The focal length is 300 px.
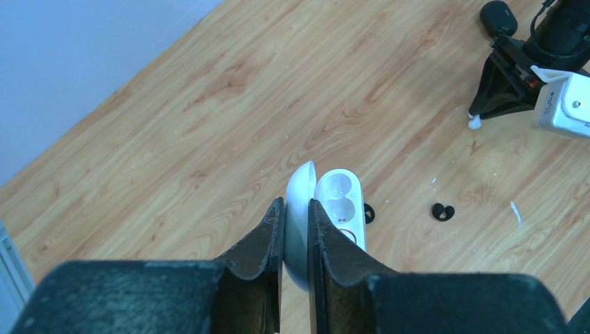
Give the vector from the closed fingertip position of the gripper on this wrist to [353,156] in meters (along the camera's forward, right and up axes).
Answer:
(0.287, 0.078, 0.036)

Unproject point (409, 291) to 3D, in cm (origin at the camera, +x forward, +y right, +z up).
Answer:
(3.2, 1.2, -1.3)

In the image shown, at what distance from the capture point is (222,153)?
0.47m

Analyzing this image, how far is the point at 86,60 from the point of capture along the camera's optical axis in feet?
1.53

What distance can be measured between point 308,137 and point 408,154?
0.15m

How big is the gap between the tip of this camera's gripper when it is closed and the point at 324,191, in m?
0.02

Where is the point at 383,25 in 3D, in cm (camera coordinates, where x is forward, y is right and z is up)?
(49.7, 13.7, 24.0)

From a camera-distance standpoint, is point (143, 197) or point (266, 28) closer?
point (143, 197)

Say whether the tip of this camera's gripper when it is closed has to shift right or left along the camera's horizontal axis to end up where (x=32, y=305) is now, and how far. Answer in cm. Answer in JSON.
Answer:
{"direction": "left", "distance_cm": 2.7}

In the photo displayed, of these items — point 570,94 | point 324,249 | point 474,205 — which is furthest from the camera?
point 474,205

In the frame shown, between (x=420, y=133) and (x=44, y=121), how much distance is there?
594 millimetres

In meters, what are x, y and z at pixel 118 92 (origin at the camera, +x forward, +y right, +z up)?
(0.533, -0.325, 0.138)

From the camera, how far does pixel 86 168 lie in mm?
496

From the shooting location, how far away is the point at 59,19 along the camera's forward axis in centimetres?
41.0

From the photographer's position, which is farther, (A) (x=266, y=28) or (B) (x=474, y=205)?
(A) (x=266, y=28)

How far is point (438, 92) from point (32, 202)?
0.67 metres

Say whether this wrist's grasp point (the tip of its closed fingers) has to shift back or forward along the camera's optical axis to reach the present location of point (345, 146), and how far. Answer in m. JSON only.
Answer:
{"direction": "forward", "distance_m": 0.293}

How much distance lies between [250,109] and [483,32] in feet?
1.27

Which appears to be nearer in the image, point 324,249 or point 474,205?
point 324,249

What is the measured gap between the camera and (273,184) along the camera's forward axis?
441 mm

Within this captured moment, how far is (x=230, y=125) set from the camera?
48.1cm

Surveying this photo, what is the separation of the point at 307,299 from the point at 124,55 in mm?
488

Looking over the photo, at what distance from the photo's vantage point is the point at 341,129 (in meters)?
0.45

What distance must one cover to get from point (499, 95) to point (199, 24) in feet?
1.64

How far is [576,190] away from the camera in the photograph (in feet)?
1.25

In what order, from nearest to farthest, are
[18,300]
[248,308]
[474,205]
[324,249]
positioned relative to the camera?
[248,308] < [324,249] < [474,205] < [18,300]

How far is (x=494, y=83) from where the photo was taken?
364 millimetres
